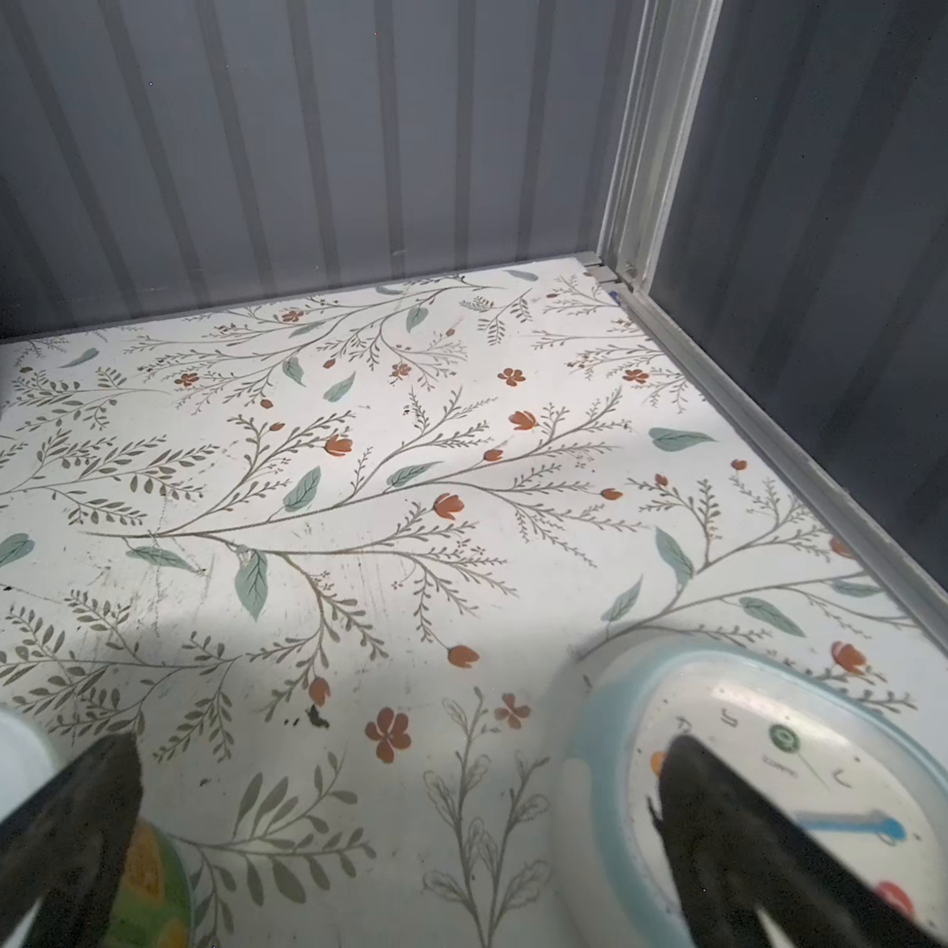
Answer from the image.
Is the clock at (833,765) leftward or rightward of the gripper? right
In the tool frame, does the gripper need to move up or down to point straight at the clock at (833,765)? down
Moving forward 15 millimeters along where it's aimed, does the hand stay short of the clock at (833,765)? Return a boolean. true
